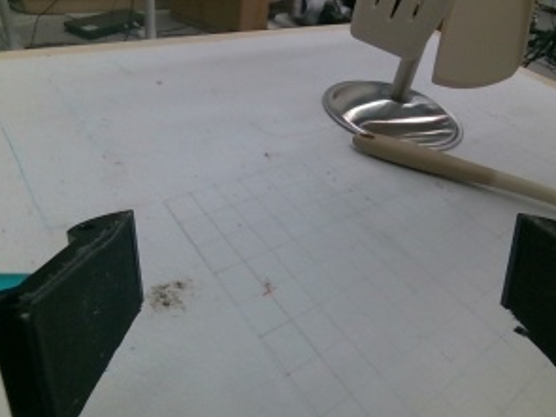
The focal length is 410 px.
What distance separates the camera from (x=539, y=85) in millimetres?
578

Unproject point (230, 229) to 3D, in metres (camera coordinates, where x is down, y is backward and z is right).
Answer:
(0.013, -0.265, -0.030)

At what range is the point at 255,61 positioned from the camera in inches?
19.14

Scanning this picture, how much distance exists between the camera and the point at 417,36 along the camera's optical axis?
0.306m

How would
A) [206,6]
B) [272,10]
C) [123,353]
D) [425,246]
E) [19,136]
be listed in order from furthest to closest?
[272,10], [206,6], [19,136], [425,246], [123,353]

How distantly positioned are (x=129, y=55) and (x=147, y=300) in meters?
0.333

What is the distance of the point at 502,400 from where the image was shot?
0.659 ft

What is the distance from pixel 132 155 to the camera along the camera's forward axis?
12.25 inches

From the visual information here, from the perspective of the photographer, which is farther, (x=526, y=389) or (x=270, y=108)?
(x=270, y=108)

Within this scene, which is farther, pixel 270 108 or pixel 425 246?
pixel 270 108

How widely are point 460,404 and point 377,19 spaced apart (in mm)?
261

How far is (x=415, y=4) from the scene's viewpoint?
0.297 metres

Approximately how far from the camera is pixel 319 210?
293 mm

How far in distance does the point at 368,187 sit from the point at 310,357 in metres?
0.159

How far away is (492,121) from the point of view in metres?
0.458

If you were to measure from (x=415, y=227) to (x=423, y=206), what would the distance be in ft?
0.091

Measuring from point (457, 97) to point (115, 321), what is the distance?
51.0cm

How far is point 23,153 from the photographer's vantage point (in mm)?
293

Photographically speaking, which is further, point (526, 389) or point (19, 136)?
point (19, 136)

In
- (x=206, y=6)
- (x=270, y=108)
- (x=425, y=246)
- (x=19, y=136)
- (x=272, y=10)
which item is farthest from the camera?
(x=272, y=10)

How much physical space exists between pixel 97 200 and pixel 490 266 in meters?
0.265

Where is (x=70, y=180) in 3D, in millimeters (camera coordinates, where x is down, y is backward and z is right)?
(-19, -280, -142)

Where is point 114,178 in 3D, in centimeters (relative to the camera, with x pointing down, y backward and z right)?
(-2.1, -28.8, -11.5)
